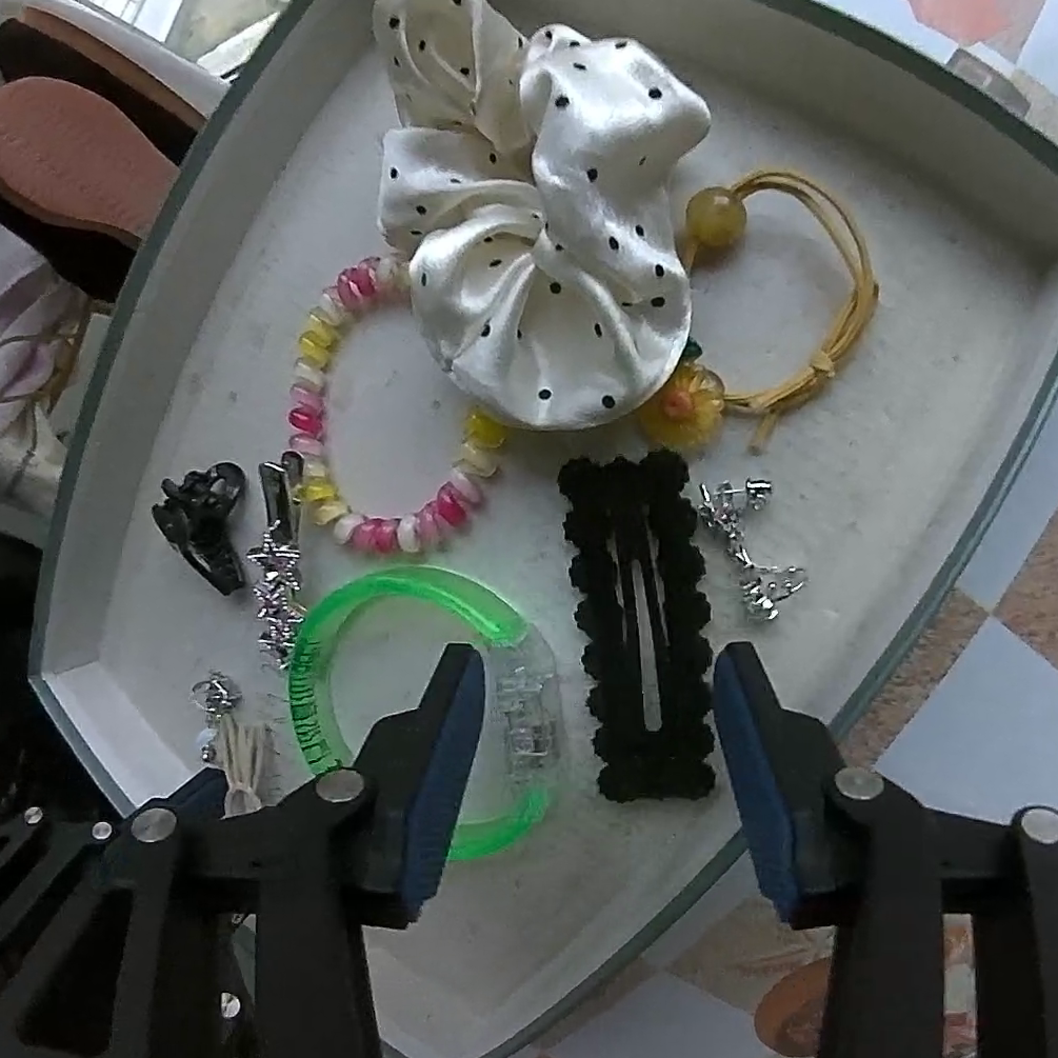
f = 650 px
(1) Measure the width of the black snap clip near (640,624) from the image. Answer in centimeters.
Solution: around 2.8 cm
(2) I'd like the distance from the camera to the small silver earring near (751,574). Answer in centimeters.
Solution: around 13.9 cm
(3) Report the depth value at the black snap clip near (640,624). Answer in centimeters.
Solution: around 14.2 cm
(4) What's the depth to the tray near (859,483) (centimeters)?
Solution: around 13.4 cm
